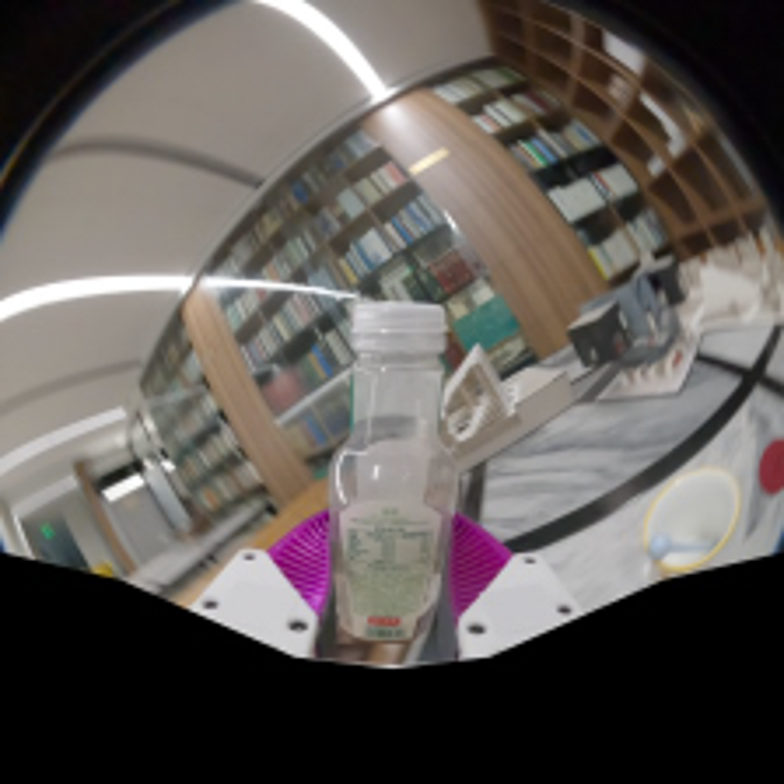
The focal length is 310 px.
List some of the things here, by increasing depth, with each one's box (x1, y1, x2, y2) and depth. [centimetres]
white plastic stand: [444, 346, 574, 472]; 72.9 cm
book: [336, 189, 364, 220]; 216.0 cm
wooden bookshelf: [203, 126, 497, 472]; 220.6 cm
wooden bookshelf: [140, 315, 270, 525]; 347.0 cm

